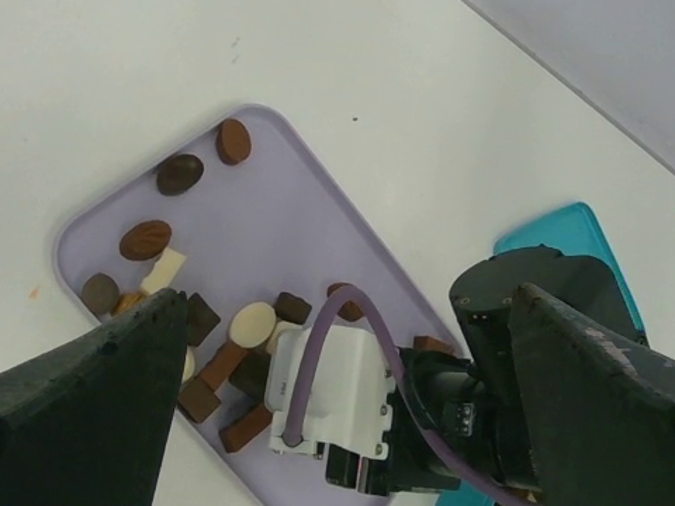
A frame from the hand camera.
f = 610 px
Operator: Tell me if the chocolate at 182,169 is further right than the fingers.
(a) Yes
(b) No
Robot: b
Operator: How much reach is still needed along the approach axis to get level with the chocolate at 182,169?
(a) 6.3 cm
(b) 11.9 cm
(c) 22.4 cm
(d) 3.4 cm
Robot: c
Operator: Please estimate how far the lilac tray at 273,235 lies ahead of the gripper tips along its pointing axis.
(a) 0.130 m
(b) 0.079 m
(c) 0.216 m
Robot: c
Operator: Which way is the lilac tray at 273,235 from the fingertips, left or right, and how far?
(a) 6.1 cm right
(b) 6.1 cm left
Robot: b
